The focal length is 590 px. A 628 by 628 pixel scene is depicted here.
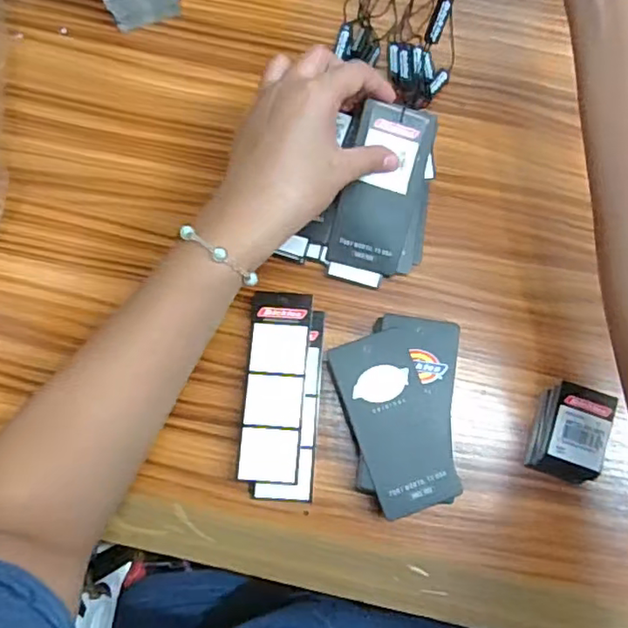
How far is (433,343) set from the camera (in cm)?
36.9

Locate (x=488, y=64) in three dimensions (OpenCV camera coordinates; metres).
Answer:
(0.134, -0.189, 0.439)

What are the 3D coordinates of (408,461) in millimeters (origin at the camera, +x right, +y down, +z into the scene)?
(59, 89, 354)

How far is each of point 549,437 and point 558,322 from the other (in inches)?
3.18

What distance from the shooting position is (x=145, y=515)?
0.378 m

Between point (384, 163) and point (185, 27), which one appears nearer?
point (384, 163)

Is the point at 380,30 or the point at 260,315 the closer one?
the point at 260,315

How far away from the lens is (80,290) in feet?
1.419

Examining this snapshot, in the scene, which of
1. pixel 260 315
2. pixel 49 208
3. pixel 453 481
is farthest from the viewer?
pixel 49 208

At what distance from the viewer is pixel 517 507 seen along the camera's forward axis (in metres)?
0.371

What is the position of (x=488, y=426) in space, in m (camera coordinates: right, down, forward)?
(0.117, 0.075, 0.383)

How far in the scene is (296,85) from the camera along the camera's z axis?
0.332m

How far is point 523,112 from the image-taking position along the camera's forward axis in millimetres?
429

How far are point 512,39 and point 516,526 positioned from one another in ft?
1.153

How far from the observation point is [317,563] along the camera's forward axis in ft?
1.221

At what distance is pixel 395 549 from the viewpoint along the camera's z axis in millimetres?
369

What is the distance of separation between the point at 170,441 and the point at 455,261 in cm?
22.6

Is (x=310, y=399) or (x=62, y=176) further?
(x=62, y=176)

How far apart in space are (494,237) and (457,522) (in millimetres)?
195

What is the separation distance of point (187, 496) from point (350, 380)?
4.97 inches

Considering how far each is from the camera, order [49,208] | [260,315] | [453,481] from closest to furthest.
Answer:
[453,481]
[260,315]
[49,208]

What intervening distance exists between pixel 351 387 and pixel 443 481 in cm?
7.9

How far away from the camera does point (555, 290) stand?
39.6cm
